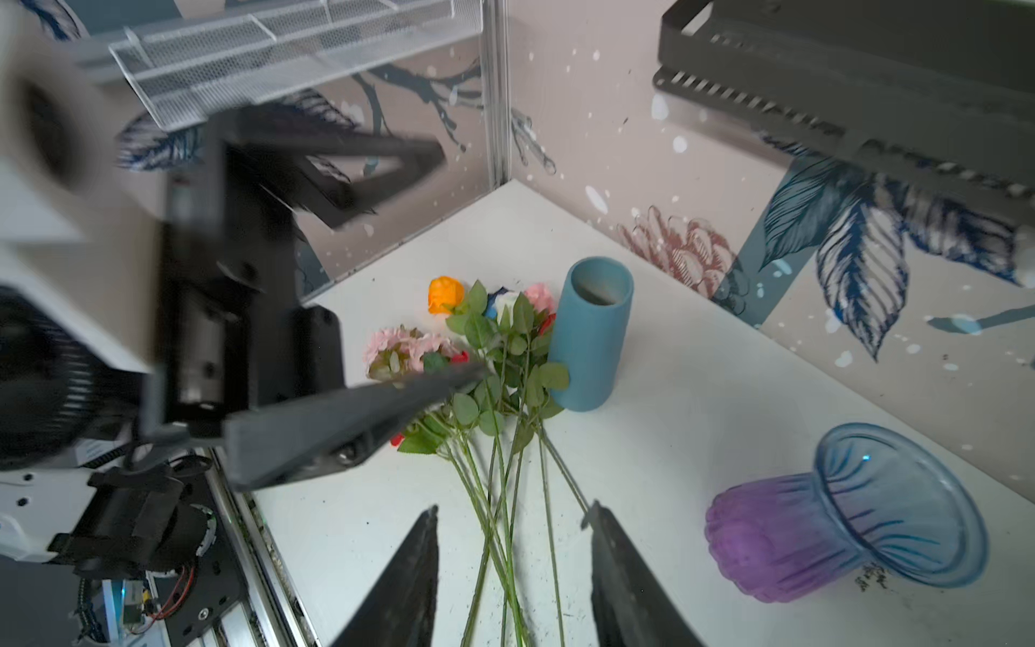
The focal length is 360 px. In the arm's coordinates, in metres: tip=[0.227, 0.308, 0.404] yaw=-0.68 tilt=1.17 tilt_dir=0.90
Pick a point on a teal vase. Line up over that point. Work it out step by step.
Teal vase: at (591, 335)
Where the gripper would land: (521, 615)
Offset right in the image ≈ 0.081 m
Offset up in the image ≈ 0.216 m
Image right, in the arm's axes = (cos(yaw), sin(yaw)) = (cos(-0.68), sin(-0.68)) = (0.778, -0.629)
Image up, in the arm's axes = (-sin(yaw), cos(yaw)) = (0.629, 0.778)
Move = offset right × image right + offset up × image up = 0.081 × (0.778, -0.629) + 0.216 × (0.629, 0.778) = (0.199, 0.117) m
Goal = tip + move = (0.227, 0.308) + (0.199, 0.117) = (0.426, 0.425) m
Length of the move = √(0.199² + 0.117²) = 0.231 m
Lined up before moving (within 0.02 m)? 0.231 ≥ 0.02, so no
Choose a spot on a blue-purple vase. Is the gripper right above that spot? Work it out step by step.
Blue-purple vase: at (840, 522)
Where the gripper would land: (521, 615)
Offset right in the image ≈ 0.224 m
Offset up in the image ≈ 0.037 m
Image right, in the arm's axes = (cos(yaw), sin(yaw)) = (cos(-0.68), sin(-0.68)) = (0.778, -0.629)
Image up, in the arm's axes = (-sin(yaw), cos(yaw)) = (0.629, 0.778)
Move = offset right × image right + offset up × image up = 0.224 × (0.778, -0.629) + 0.037 × (0.629, 0.778) = (0.198, -0.112) m
Goal = tip + move = (0.227, 0.308) + (0.198, -0.112) = (0.425, 0.196) m
Length of the move = √(0.198² + (-0.112)²) = 0.227 m
Lined up (within 0.02 m)? 0.227 ≥ 0.02, so no
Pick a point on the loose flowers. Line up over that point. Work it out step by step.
Loose flowers: at (504, 358)
Where the gripper would land: (521, 615)
Offset right in the image ≈ -0.020 m
Offset up in the image ≈ 0.279 m
Image right, in the arm's axes = (cos(yaw), sin(yaw)) = (cos(-0.68), sin(-0.68)) = (0.778, -0.629)
Image up, in the arm's axes = (-sin(yaw), cos(yaw)) = (0.629, 0.778)
Move = offset right × image right + offset up × image up = -0.020 × (0.778, -0.629) + 0.279 × (0.629, 0.778) = (0.160, 0.230) m
Goal = tip + move = (0.227, 0.308) + (0.160, 0.230) = (0.387, 0.538) m
Length of the move = √(0.160² + 0.230²) = 0.280 m
Lined up before moving (within 0.02 m)? 0.280 ≥ 0.02, so no
